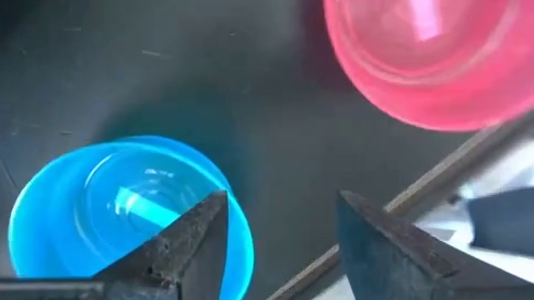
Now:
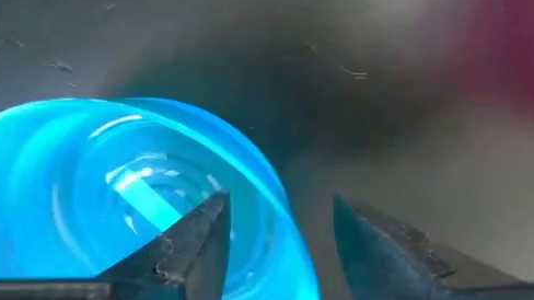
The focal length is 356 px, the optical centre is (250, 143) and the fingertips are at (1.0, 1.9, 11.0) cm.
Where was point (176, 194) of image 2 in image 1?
[165, 199]
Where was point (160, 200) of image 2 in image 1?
[154, 205]
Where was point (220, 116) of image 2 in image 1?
[180, 141]
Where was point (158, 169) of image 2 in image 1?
[146, 183]
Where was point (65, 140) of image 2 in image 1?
[78, 177]
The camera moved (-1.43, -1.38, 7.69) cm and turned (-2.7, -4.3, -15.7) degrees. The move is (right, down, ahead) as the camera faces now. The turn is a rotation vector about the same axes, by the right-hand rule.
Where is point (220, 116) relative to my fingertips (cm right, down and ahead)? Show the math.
Same point in image 1: (180, 141)
Lens distortion: small
Corrected for the turn = (180, 141) rotated by (2.7, 4.3, 15.7) degrees = (212, 109)
Parallax in x = 212 − 220 = -8 px, too small to triangulate
Estimated depth ≈ 13.1 cm
Right of the camera = (x − centre x) × depth / focal length = (220 − 250) × 13.1 / 356 = -1.1 cm
Down from the camera = (y − centre y) × depth / focal length = (116 − 143) × 13.1 / 356 = -1.0 cm
From the fingertips = (right, down, depth) − fingertips = (-1.1, -1.0, 13.1) − (1.0, 1.9, 11.0) = (-2.1, -2.9, 2.1) cm
Between the fingers? no
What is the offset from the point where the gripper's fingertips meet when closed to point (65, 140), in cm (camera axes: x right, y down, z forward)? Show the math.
Same point in image 1: (78, 177)
Lens distortion: small
Corrected for the turn = (78, 177) rotated by (2.7, 4.3, 15.7) degrees = (109, 117)
Parallax in x = 109 − 65 = 44 px
Pixels from centre = 109 − 250 = -141 px
Depth = (focal length × move right − pixels from centre × move ahead) / parallax = (356 × (-1.43) − (-141) × 7.69) / 44 = (-509.08 − (-1084.29)) / 44 = 575.21 / 44 = 13.1 cm
Right of the camera = (x − centre x) × depth / focal length = (65 − 250) × 13.1 / 356 = -6.8 cm
Down from the camera = (y − centre y) × depth / focal length = (140 − 143) × 13.1 / 356 = -0.1 cm
From the fingertips = (right, down, depth) − fingertips = (-6.8, -0.1, 13.1) − (1.0, 1.9, 11.0) = (-7.8, -2.0, 2.1) cm
Between the fingers? no
